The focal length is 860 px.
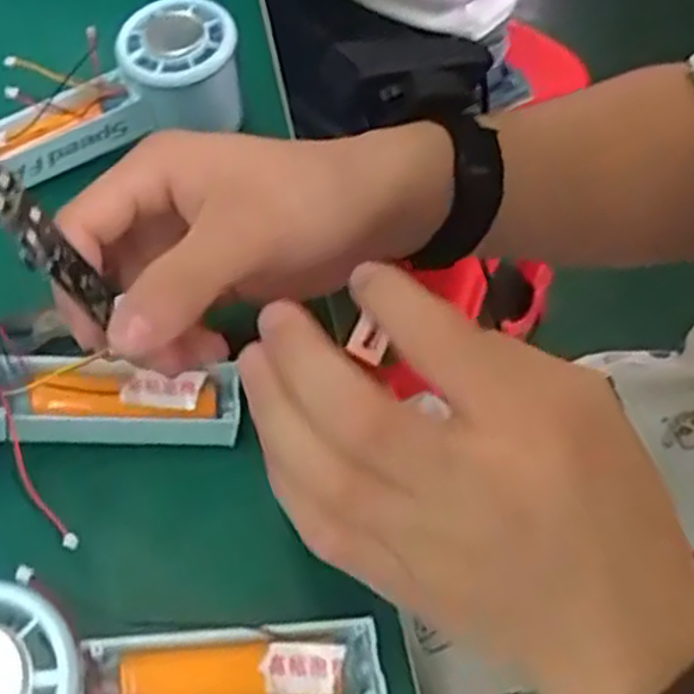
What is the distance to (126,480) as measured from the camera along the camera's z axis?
0.342 metres

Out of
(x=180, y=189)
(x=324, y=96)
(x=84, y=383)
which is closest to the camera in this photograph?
(x=180, y=189)

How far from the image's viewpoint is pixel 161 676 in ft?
0.927

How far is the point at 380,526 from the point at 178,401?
0.364 ft

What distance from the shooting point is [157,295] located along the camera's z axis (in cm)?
27.6

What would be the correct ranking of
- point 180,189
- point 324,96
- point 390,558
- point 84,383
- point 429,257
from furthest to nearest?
point 324,96 > point 429,257 > point 84,383 > point 180,189 > point 390,558

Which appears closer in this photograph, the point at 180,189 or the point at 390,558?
the point at 390,558

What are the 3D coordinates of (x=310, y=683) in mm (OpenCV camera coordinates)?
(-13, 105, 287)

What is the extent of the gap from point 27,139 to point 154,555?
0.200 meters

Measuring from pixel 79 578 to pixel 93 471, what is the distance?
0.040 metres

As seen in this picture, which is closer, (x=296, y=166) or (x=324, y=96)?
(x=296, y=166)

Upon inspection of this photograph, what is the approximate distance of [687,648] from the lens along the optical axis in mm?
274

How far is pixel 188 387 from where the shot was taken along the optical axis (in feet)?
1.087

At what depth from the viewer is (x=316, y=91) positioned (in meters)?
0.650

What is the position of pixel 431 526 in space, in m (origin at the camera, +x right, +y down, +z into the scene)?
(0.022, 0.049, 0.252)

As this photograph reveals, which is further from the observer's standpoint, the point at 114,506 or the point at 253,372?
the point at 114,506

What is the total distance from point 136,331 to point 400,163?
11.8 cm

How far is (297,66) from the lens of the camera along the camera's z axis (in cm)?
64.4

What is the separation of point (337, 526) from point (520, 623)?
6.3cm

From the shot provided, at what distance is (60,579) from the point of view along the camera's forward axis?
321mm

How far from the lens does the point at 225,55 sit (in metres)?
0.384

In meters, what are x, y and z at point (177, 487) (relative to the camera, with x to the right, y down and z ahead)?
(-0.068, 0.055, 0.345)

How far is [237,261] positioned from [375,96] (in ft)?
0.398
